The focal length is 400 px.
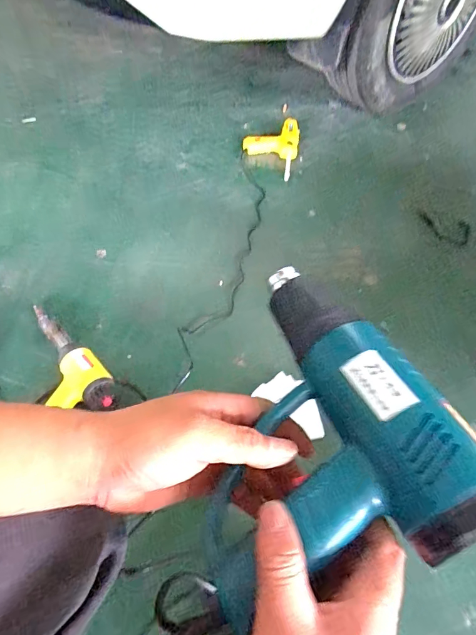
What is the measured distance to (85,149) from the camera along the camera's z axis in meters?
1.214

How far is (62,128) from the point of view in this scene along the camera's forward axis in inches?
50.62

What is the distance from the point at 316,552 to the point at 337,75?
4.418ft

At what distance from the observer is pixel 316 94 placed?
4.809 feet

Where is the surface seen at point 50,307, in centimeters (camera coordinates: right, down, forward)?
(-41.2, -2.1, 87.4)

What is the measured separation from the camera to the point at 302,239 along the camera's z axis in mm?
1040

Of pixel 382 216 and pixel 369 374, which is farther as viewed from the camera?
pixel 382 216

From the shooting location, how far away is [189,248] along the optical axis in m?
1.013

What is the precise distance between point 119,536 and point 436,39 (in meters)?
1.570

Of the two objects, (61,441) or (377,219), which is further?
(377,219)

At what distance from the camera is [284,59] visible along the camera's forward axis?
1.489 meters

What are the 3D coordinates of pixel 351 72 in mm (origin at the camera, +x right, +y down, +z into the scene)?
(337, -730, 1189)

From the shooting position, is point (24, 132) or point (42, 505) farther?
point (24, 132)

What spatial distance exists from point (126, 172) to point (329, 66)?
0.656 m

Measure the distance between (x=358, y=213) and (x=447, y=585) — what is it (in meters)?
0.839

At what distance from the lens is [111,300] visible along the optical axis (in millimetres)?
900

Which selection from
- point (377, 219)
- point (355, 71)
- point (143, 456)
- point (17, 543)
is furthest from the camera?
point (355, 71)

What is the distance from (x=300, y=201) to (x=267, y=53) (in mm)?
761

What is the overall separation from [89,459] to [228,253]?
77.8cm

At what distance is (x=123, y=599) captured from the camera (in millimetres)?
533

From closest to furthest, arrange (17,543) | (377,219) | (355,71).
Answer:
(17,543)
(377,219)
(355,71)

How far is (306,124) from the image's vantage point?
1372mm

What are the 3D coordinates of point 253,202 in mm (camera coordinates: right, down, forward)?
(46, -331, 1147)
